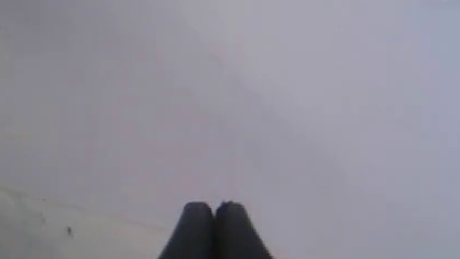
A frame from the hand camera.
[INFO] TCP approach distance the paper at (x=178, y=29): 0.147 meters
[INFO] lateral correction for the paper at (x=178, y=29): left
